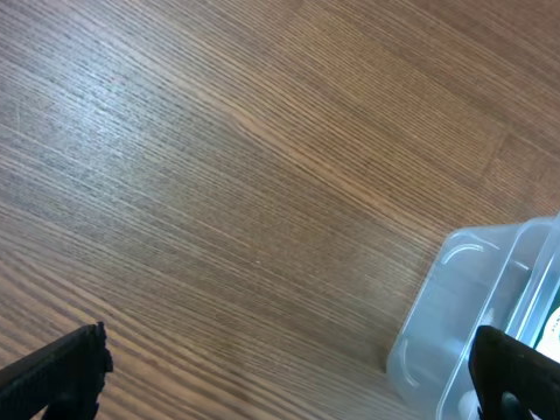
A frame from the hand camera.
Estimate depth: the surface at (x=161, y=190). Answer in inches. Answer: Close to 8.7 inches.
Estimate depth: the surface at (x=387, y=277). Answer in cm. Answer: It's roughly 23.7 centimeters from the lens.
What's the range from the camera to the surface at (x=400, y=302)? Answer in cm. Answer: I'd estimate 23.7 centimeters.
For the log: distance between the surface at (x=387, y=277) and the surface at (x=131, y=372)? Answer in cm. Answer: 16.0 centimeters
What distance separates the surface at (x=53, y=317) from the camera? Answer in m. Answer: Its depth is about 0.208 meters.
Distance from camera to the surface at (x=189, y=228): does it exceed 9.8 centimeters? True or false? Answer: true
